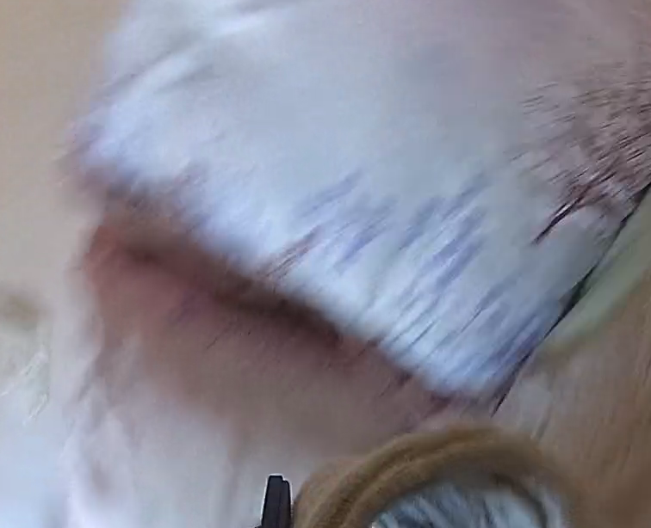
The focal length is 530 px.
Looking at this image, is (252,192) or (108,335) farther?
(108,335)

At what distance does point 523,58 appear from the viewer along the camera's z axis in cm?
22.0

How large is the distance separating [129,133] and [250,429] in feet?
0.795

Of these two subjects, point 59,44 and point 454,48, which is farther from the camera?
point 59,44

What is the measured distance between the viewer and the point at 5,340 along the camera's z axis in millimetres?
513

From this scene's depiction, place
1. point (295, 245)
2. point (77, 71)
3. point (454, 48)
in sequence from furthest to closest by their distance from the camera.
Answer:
point (77, 71) > point (295, 245) > point (454, 48)

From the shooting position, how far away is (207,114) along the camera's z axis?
321 millimetres

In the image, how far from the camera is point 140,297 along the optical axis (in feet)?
1.371

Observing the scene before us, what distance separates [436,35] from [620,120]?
0.099 meters

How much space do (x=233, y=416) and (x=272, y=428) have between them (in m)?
0.033

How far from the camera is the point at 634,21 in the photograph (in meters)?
0.206

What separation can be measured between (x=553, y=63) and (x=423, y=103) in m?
0.067

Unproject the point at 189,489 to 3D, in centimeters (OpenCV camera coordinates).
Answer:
(-11.5, 18.8, 40.6)

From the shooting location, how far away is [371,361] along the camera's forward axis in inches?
15.24

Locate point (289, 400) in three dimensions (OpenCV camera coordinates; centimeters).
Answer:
(-2.7, 10.3, 39.3)

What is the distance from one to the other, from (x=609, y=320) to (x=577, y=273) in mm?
37

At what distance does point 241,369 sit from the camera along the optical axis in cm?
40.2

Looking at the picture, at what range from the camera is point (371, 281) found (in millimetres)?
316

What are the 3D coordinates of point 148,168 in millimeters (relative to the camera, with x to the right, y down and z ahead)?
(-127, -73, 368)

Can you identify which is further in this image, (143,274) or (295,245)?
(143,274)

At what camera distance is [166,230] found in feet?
1.283

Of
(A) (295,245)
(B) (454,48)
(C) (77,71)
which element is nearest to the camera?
(B) (454,48)

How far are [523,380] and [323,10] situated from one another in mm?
247
